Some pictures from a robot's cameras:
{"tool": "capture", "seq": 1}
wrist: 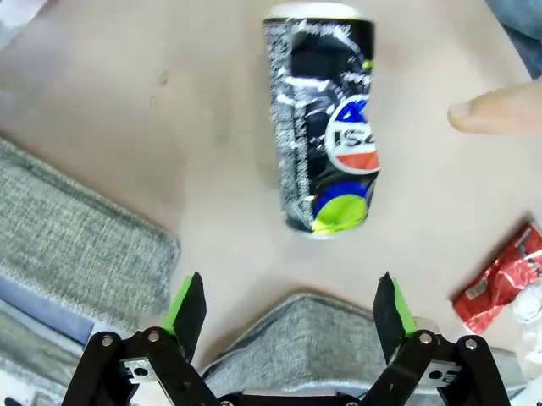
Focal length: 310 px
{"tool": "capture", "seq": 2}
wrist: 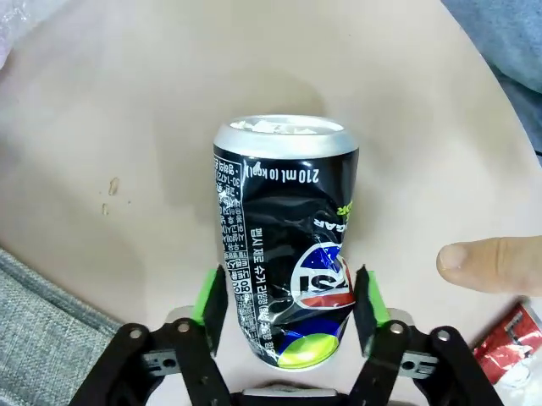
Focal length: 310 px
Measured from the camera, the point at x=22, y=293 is 13.5 centimeters away.
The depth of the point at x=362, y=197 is 15.2 centimeters.
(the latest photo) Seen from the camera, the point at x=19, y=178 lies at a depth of 12.6 centimeters.
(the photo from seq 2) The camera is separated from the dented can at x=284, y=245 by 10.8 centimeters.
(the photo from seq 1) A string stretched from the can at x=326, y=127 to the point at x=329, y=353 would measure 16.2 centimeters.
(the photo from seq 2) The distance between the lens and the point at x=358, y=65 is 12.2 centimeters.
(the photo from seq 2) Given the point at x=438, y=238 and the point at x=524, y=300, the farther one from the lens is the point at x=524, y=300.
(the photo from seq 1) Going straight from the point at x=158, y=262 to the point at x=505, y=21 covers 29.1 centimeters.
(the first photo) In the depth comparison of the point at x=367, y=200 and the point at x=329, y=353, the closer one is the point at x=367, y=200.
